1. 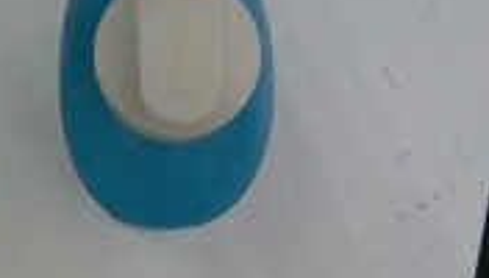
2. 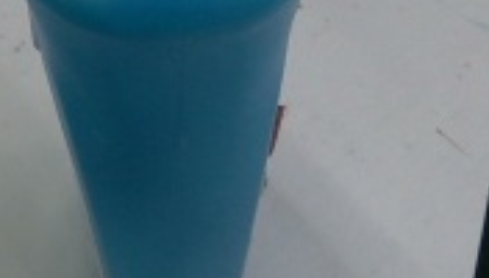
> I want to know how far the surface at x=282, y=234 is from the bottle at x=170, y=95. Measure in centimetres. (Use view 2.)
It's about 15.2 centimetres.
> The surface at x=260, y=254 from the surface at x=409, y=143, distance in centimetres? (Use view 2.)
I'd say 8.4 centimetres.
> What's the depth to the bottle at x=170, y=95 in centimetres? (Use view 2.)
I'd say 9.0 centimetres.
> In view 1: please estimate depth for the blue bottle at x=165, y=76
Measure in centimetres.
The depth is 10.8 centimetres.
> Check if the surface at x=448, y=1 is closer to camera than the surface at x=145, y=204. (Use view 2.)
no
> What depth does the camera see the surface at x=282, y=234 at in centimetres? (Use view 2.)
It's roughly 23.4 centimetres from the lens.
